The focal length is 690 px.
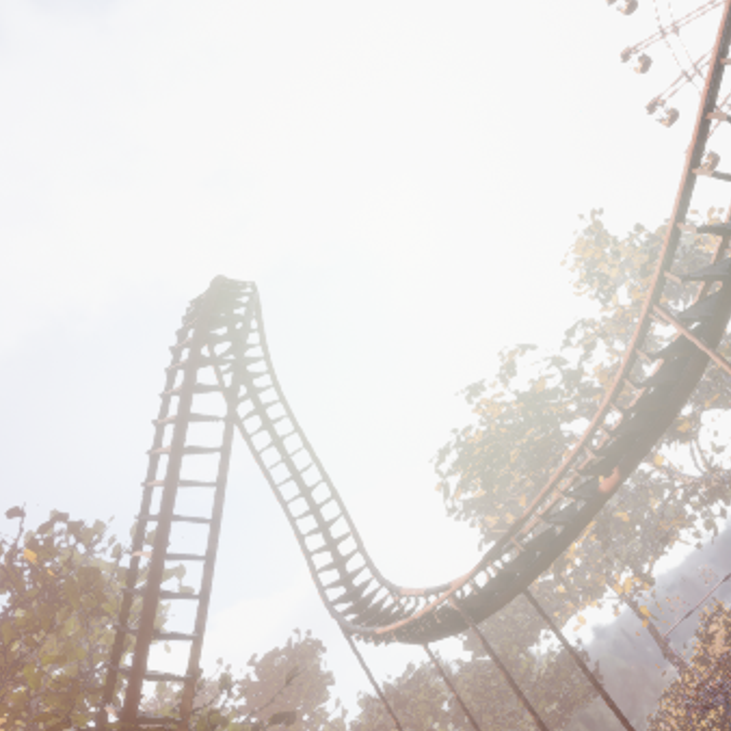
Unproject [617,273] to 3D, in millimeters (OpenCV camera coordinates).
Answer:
(24862, -9553, 66176)

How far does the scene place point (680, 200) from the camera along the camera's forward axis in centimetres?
1151

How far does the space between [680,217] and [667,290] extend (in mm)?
56115

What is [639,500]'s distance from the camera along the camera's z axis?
258ft

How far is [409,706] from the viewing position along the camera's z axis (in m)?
82.1

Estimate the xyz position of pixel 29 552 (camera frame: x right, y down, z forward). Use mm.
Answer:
(-9493, 4962, 21545)

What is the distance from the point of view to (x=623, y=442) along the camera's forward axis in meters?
16.3

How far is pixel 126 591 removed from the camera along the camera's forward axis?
1958 cm

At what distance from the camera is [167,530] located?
62.9ft

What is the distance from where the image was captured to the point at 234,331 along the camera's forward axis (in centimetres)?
2909

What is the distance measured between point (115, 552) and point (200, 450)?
5.93 meters

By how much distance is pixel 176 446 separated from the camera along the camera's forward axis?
1969 centimetres

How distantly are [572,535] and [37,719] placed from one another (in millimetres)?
12360

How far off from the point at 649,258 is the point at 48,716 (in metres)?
61.9

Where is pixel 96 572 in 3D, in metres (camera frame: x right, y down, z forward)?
(-8.03, 5.84, 22.82)

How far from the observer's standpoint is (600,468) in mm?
16772
